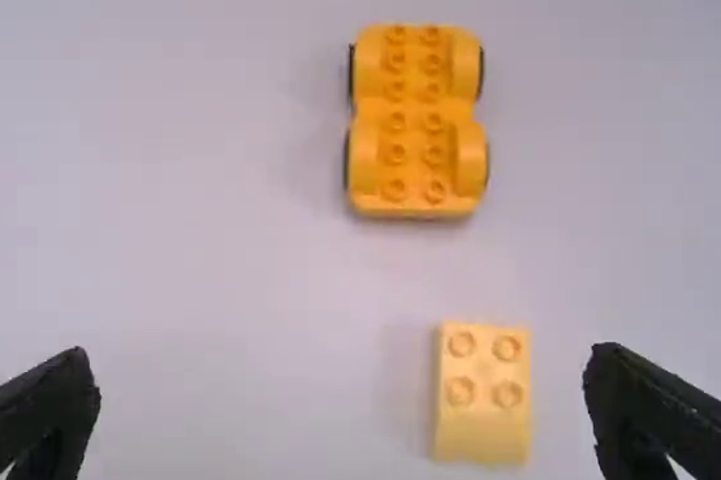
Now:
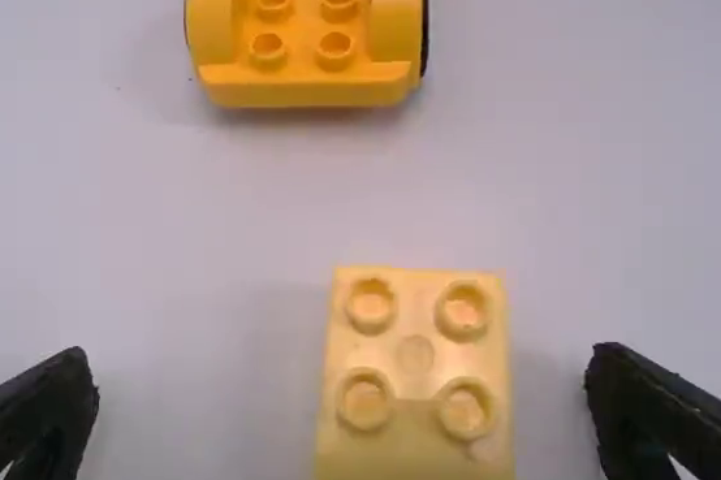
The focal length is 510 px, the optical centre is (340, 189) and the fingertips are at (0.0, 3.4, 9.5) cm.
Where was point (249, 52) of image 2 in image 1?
[386, 191]
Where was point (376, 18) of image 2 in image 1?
[460, 173]
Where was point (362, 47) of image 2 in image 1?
[450, 186]
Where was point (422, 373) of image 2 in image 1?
[488, 377]
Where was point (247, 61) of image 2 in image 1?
[385, 196]
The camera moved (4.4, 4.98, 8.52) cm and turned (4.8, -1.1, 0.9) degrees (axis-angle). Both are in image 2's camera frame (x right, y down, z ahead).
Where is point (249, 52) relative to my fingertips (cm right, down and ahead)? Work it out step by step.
In image 1: (386, 191)
Lens distortion: small
Without the rotation = (386, 191) rotated by (-4.8, 1.1, -0.9) degrees = (396, 233)
Shift in y = 233 - 52 = 181 px
Pixels from centre = 233 - 189 = 44 px
Depth = (focal length * move down - pixels from centre * move ahead) / shift = (510 * 4.98 - 44 * 8.52) / 181 = (2539.8 - 374.88) / 181 = 2164.92 / 181 = 12.0 cm
Right of the camera = (x - centre x) * depth / focal length = (249 - 340) * 12.0 / 510 = -2.1 cm
Down from the camera = (y - centre y) * depth / focal length = (52 - 189) * 12.0 / 510 = -3.2 cm
From the fingertips = (right, down, depth) - fingertips = (-2.1, -3.2, 12.0) - (0.0, 3.4, 9.5) = (-2.1, -6.6, 2.5) cm
Between the fingers? no
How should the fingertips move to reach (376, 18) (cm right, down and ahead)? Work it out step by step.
In image 1: (460, 173)
Lens distortion: small
Without the rotation = (460, 173) rotated by (-4.8, 1.1, -0.9) degrees = (471, 214)
Shift in y = 214 - 18 = 196 px
Pixels from centre = 214 - 189 = 25 px
Depth = (focal length * move down - pixels from centre * move ahead) / shift = (510 * 4.98 - 25 * 8.52) / 196 = (2539.8 - 213) / 196 = 2326.8 / 196 = 11.9 cm
Right of the camera = (x - centre x) * depth / focal length = (376 - 340) * 11.9 / 510 = 0.8 cm
Down from the camera = (y - centre y) * depth / focal length = (18 - 189) * 11.9 / 510 = -4.0 cm
From the fingertips = (right, down, depth) - fingertips = (0.8, -4.0, 11.9) - (0.0, 3.4, 9.5) = (0.8, -7.4, 2.4) cm
Between the fingers? no
